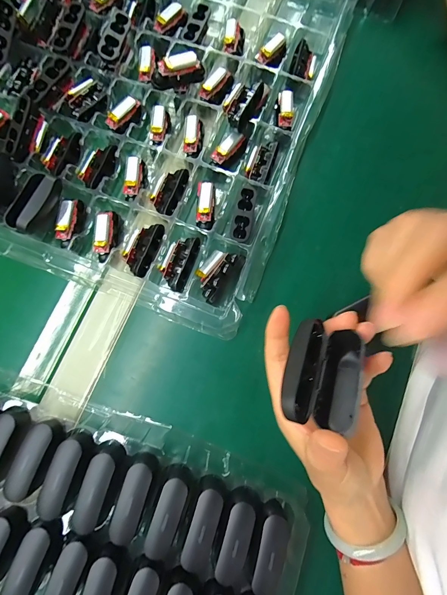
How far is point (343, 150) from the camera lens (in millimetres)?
380

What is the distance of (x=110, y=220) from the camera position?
0.312 m

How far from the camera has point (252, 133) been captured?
335mm

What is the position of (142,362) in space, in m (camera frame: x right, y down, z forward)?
(-0.084, 0.067, 0.309)

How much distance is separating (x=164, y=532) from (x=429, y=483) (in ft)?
0.682

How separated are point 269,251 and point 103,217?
178mm

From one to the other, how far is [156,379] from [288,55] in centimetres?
40.9

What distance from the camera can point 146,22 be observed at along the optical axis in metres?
0.361

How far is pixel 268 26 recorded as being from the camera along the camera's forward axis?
0.368 meters

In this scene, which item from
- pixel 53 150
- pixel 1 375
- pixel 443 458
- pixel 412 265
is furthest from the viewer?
pixel 53 150

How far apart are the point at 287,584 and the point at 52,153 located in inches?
19.64

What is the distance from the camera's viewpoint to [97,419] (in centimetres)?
28.8

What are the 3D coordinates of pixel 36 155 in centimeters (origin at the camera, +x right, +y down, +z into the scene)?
(-20.6, -15.7, 32.9)

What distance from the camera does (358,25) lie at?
399 mm

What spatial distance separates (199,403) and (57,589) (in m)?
0.174

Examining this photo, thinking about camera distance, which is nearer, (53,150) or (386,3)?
(53,150)

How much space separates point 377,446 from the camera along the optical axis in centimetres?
22.3

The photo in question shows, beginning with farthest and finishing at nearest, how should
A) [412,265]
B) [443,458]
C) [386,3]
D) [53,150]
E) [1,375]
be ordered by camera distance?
[386,3], [53,150], [1,375], [443,458], [412,265]

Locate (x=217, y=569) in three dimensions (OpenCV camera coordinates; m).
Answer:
(-0.005, 0.223, 0.243)

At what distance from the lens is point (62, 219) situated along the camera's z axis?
309 mm

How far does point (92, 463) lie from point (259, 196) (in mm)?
308

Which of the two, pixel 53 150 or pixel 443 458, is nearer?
pixel 443 458
